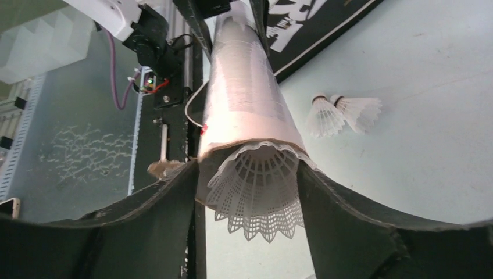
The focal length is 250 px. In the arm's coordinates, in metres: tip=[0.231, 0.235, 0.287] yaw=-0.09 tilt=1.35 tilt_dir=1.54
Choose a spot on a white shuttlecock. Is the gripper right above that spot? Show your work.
White shuttlecock: pixel (360, 108)
Going straight down, the gripper lands at: (245, 167)
Gap right in the image ~ 0.122 m
Gap up in the image ~ 0.160 m
Image right, in the arm's axes = (cos(yaw), sin(yaw)) = (cos(-0.09), sin(-0.09)) = (0.996, -0.090)
Image up, in the arm's axes = (-sin(yaw), cos(yaw)) = (0.090, 0.996)
Move = gap right * image right + gap up * image up = 0.122 * (0.996, -0.090) + 0.160 * (0.090, 0.996) = (0.136, 0.148) m
Goal = tip + move = (0.231, 0.235) + (0.136, 0.148) = (0.367, 0.383) m
Distance to move = sqrt(0.136**2 + 0.148**2) = 0.201 m
Lined up (within 0.02 m)? 0.201 >= 0.02, so no
